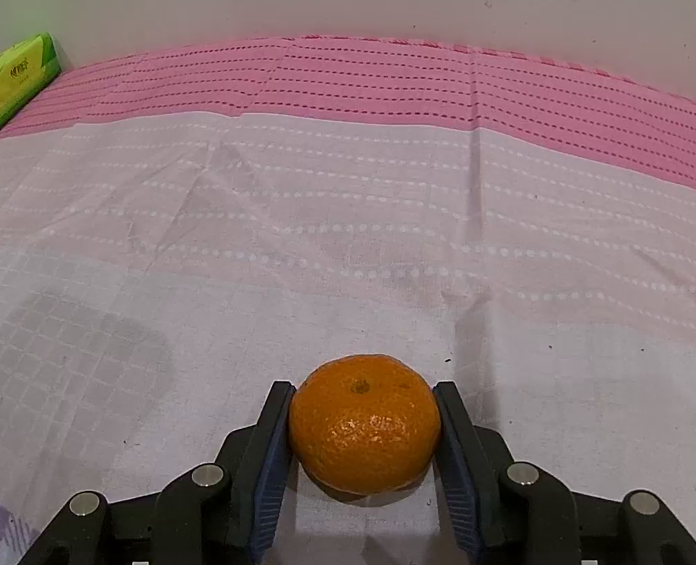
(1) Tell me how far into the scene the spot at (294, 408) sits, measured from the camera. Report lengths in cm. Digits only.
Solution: 9.9
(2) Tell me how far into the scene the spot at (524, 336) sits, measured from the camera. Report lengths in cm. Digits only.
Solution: 13.4
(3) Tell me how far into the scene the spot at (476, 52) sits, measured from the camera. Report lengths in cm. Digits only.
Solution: 30.3
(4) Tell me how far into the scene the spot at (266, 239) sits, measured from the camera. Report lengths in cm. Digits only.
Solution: 17.3
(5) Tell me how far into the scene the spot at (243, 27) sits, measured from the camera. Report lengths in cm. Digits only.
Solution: 33.3
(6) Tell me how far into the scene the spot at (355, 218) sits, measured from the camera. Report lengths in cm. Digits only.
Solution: 17.9
